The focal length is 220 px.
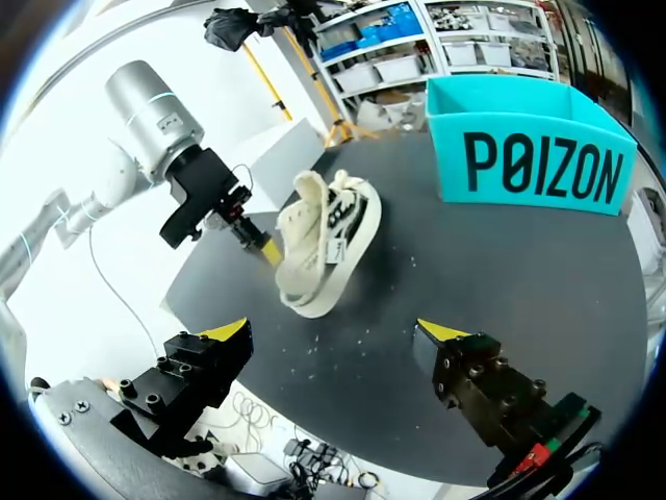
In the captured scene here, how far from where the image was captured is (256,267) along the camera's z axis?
44.5 centimetres

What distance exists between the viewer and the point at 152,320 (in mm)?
1062

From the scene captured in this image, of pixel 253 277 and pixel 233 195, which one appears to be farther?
pixel 253 277

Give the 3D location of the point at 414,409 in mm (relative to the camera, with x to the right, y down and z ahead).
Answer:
(85, 172, 176)

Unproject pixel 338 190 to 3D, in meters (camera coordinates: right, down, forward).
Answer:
(0.007, -0.090, 0.337)

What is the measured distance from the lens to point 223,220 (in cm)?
24.4

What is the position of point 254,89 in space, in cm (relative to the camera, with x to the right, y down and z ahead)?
(-73.6, -146.0, 154.7)

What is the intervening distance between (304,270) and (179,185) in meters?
0.202

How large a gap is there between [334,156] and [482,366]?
0.646 meters

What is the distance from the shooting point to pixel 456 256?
0.268 metres

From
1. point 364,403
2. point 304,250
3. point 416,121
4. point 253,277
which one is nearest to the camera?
point 364,403

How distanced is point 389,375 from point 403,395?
30mm

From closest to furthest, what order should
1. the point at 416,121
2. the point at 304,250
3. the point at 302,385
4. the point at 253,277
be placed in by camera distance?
the point at 302,385 → the point at 304,250 → the point at 253,277 → the point at 416,121

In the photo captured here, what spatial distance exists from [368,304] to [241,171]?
415 millimetres

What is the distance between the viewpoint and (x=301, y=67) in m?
1.695

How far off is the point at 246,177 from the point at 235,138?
143.5 cm

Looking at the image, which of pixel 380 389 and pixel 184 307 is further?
pixel 184 307

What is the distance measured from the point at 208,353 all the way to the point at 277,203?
20.20 inches

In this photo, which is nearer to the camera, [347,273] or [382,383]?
[382,383]

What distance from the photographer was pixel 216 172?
0.220m

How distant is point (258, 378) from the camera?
0.908ft

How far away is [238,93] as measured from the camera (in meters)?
1.445

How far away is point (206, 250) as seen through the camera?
24.45 inches
